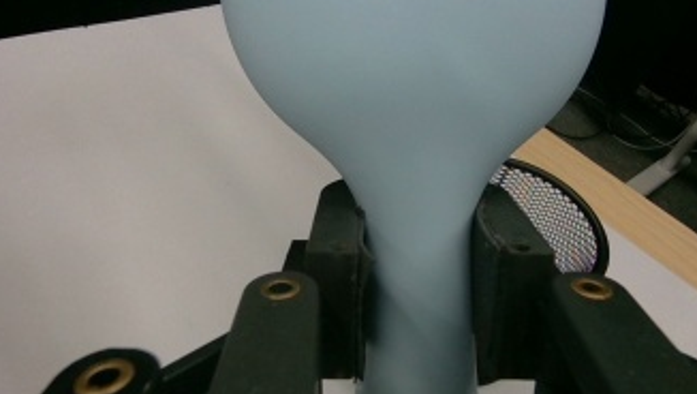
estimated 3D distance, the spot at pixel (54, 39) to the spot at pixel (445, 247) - 468 mm
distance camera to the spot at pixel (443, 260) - 89 mm
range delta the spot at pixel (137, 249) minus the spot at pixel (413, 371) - 202 mm
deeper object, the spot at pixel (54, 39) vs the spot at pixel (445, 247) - the spot at pixel (54, 39)
